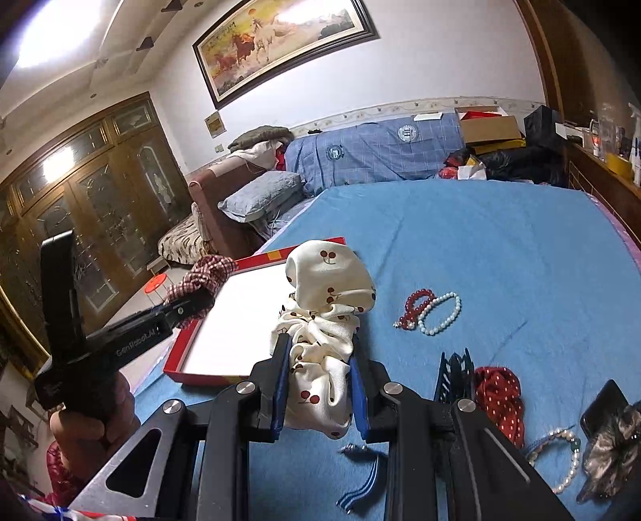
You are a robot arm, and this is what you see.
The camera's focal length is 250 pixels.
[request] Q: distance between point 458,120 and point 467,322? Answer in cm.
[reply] 154.7 centimetres
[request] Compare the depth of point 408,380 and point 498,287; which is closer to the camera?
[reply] point 408,380
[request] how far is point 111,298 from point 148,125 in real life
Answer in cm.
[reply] 261.2 centimetres
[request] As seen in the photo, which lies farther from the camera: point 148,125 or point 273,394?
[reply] point 148,125
